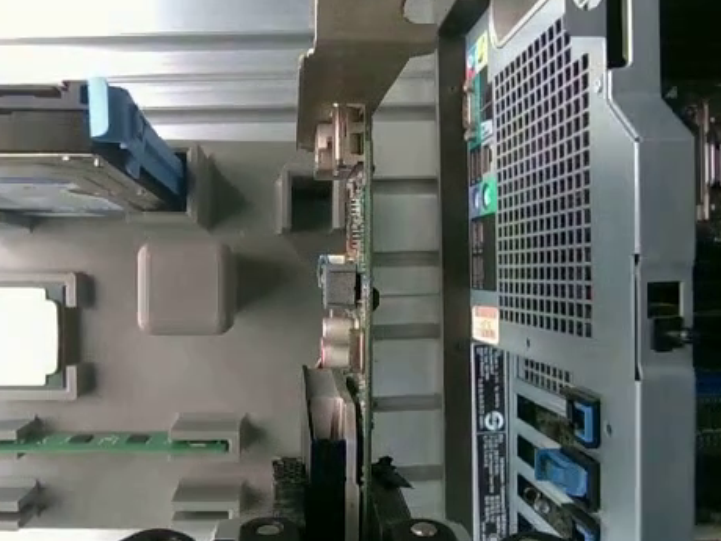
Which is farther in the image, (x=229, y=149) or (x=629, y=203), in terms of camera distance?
(x=229, y=149)

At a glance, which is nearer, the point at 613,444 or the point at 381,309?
the point at 613,444

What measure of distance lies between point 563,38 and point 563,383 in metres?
0.122

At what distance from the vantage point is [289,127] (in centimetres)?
33.7

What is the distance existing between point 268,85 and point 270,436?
0.191 m

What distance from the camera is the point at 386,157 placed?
0.343 meters

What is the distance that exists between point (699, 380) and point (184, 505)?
278 mm

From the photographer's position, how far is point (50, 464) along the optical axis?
313 millimetres

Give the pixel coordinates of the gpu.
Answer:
[340, 304]

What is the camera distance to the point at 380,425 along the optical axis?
341 millimetres

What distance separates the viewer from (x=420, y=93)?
0.345 meters

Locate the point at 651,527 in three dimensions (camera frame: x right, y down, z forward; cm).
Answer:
(8.3, 7.4, 18.0)

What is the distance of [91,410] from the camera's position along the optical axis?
316 mm

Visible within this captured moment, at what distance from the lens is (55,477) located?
1.026 feet

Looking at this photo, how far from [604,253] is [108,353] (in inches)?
9.68

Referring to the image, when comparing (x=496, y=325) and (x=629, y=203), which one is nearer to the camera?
(x=629, y=203)

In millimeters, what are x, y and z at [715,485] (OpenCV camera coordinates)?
(191, 116, 343)

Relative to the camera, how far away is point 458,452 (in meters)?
0.332
